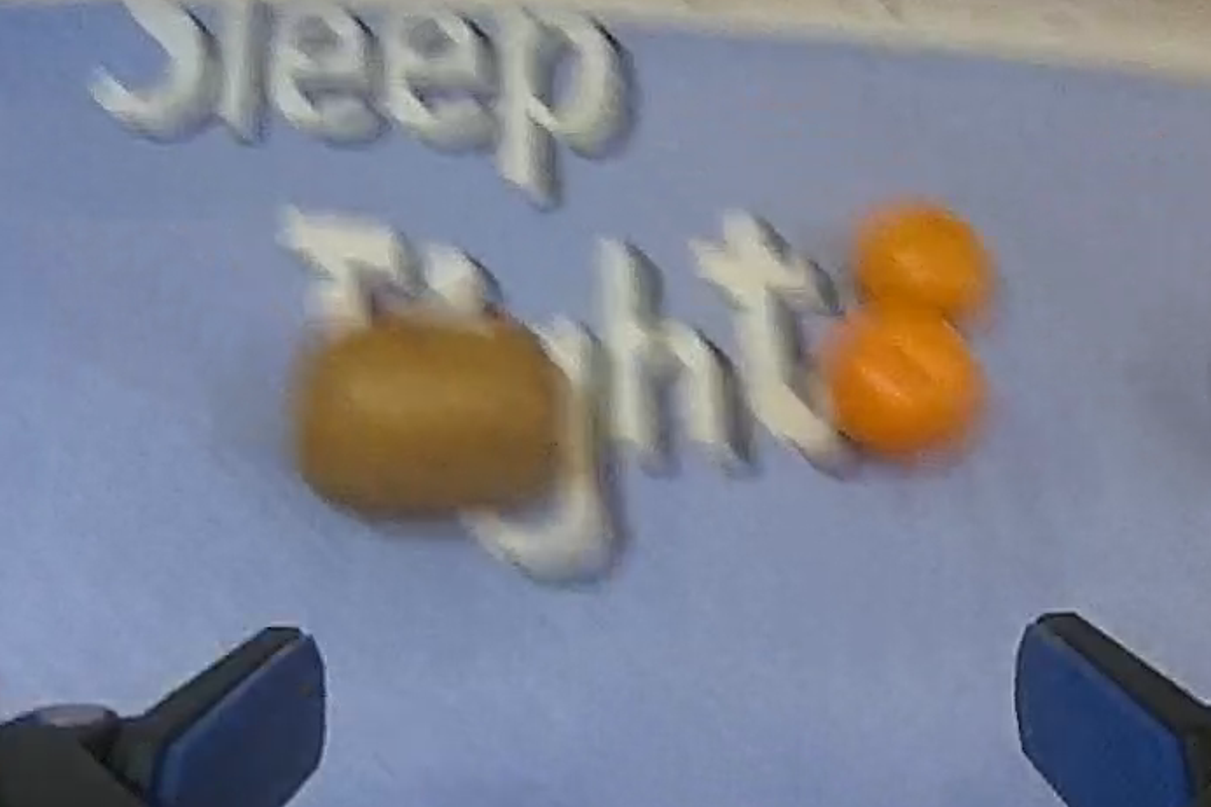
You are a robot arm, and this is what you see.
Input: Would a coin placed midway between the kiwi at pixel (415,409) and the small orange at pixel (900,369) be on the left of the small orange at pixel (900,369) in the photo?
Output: yes
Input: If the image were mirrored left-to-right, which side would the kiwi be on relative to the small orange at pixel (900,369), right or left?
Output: right
